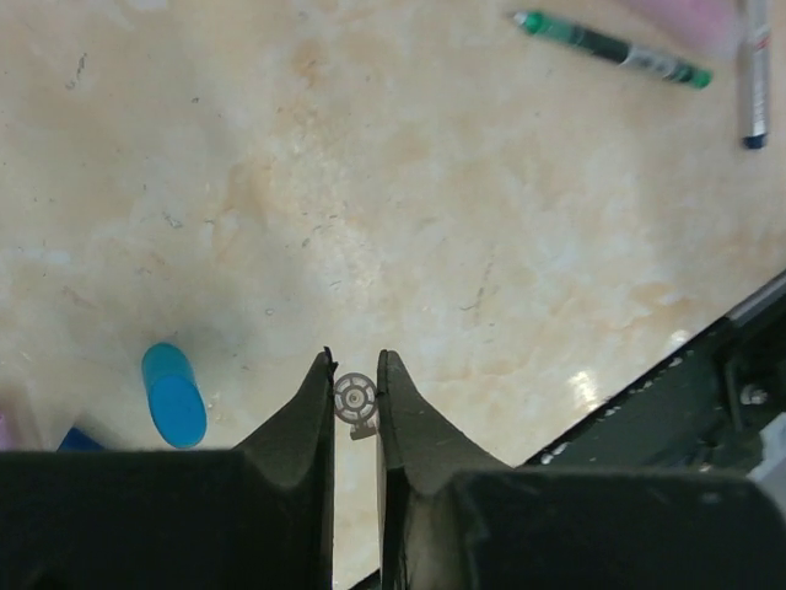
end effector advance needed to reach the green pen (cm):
15.1
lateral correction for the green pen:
right
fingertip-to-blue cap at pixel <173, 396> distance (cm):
5.8
